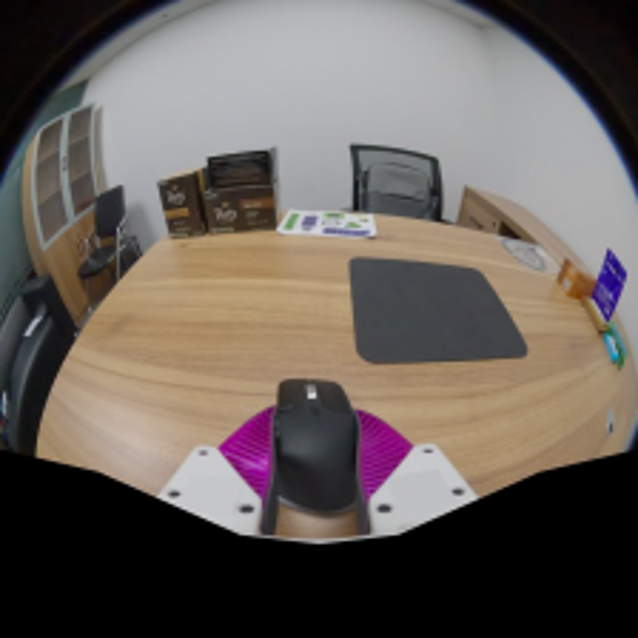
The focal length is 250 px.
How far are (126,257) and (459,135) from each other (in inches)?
109.64

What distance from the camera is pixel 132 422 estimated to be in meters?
0.182

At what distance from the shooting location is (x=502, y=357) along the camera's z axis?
25.0 centimetres

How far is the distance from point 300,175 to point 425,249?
54.23 inches

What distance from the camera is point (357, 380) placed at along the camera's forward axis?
0.237m

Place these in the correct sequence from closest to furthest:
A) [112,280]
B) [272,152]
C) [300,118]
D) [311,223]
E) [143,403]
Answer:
[143,403] < [272,152] < [311,223] < [300,118] < [112,280]

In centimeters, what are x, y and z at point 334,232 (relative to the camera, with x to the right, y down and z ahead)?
(3.0, -17.1, 47.6)

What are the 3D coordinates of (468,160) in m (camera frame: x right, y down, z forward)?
(1.053, -1.109, 1.243)

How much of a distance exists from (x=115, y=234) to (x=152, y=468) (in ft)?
6.436

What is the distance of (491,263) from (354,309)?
0.355 m

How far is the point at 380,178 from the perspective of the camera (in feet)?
2.729

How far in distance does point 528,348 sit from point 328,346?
0.290 m

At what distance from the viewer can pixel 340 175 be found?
1.473 m

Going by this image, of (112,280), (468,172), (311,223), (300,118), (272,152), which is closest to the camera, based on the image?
(272,152)

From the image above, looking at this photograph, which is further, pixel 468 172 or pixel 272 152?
pixel 468 172

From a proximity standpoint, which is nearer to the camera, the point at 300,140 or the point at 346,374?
the point at 346,374

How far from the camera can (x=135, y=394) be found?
207 mm

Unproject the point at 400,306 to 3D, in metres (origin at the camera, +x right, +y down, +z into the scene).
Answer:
(0.105, -0.015, 0.314)

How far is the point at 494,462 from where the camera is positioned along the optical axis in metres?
0.159

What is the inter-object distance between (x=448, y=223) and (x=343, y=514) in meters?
1.160

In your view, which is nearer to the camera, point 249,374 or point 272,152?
point 249,374

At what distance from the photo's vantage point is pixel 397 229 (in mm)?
504

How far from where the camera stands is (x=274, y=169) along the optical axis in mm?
421
